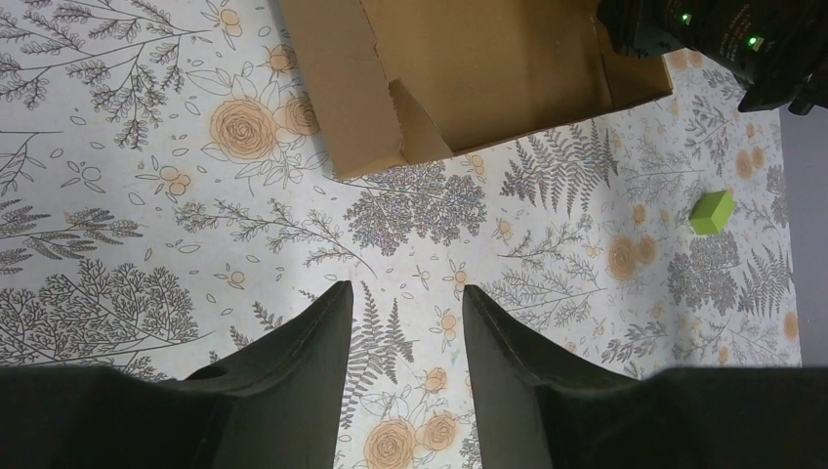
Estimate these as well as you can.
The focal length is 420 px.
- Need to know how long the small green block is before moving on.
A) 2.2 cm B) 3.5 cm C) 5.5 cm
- C) 5.5 cm
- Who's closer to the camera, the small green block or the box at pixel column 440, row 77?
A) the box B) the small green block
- A) the box
